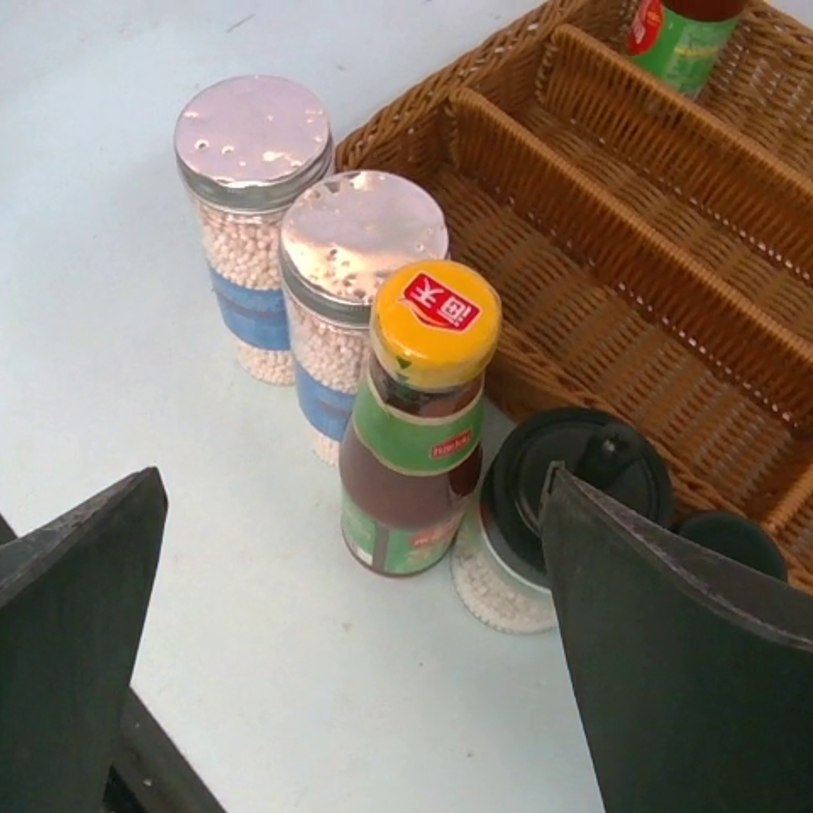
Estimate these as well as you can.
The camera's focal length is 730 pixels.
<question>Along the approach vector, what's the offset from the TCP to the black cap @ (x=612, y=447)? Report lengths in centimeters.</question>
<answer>about 4.6 centimeters</answer>
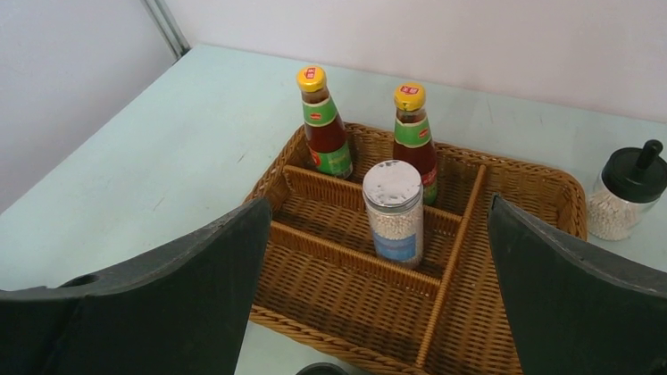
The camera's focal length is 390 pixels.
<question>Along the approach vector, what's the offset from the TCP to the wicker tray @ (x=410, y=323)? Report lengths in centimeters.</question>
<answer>about 5.0 centimeters</answer>
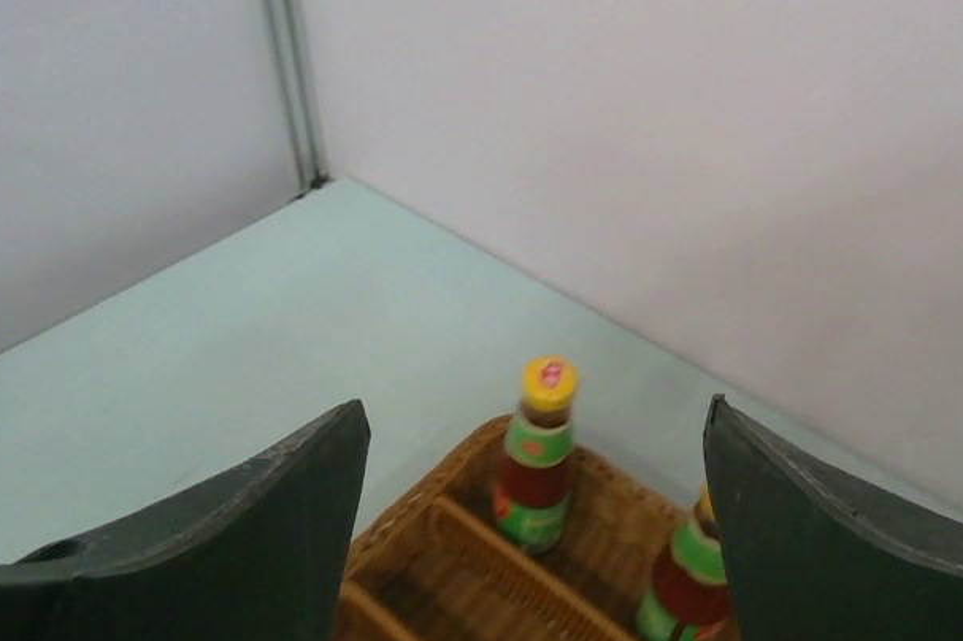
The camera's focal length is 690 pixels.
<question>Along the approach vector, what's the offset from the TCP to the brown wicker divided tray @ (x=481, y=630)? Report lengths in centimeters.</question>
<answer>about 6.1 centimeters</answer>
